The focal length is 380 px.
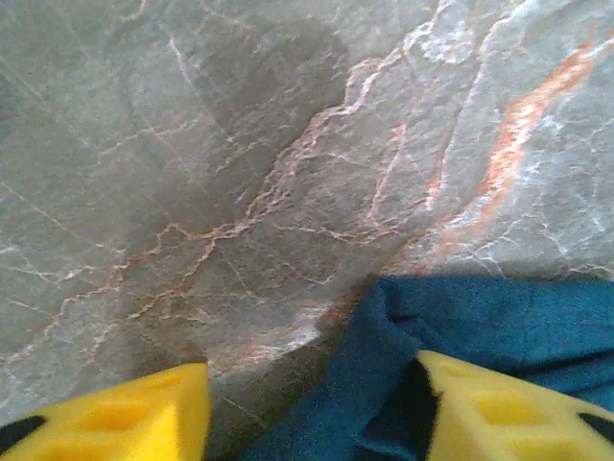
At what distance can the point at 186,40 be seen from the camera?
67 millimetres

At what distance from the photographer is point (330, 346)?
0.305 feet

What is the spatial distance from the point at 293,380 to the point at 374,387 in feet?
0.075

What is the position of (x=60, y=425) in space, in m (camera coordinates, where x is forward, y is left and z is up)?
(0.063, 0.041, -0.033)

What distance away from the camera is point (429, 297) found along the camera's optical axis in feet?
0.286

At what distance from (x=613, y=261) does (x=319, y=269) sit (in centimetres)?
7.2

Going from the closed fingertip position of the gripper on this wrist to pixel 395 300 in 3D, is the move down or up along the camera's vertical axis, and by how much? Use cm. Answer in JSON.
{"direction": "up", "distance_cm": 1.9}

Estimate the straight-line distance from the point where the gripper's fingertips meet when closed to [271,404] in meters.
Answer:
0.015

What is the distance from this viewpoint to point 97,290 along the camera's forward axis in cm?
8.2

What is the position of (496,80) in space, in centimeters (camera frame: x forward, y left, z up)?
(7.4, -3.8, 3.0)

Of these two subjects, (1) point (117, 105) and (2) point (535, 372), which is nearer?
(1) point (117, 105)

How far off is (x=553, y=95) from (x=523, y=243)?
0.032 m

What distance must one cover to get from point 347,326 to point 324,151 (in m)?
0.041

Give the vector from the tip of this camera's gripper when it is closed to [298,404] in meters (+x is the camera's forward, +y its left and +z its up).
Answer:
(0.002, 0.002, -0.009)

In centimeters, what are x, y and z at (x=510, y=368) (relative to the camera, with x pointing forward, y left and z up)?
(9.1, -5.1, -3.3)

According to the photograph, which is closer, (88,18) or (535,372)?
(88,18)

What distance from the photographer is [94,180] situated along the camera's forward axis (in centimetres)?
7.4

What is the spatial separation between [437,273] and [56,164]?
0.275 feet

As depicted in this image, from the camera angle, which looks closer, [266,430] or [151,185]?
[151,185]

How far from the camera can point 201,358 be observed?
91 mm

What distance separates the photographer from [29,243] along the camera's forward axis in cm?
7.7

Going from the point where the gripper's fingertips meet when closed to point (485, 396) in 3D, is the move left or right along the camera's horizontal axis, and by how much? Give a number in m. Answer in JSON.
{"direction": "right", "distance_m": 0.033}

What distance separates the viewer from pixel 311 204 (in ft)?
0.260

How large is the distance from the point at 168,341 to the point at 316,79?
67 millimetres

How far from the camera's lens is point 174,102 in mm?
70
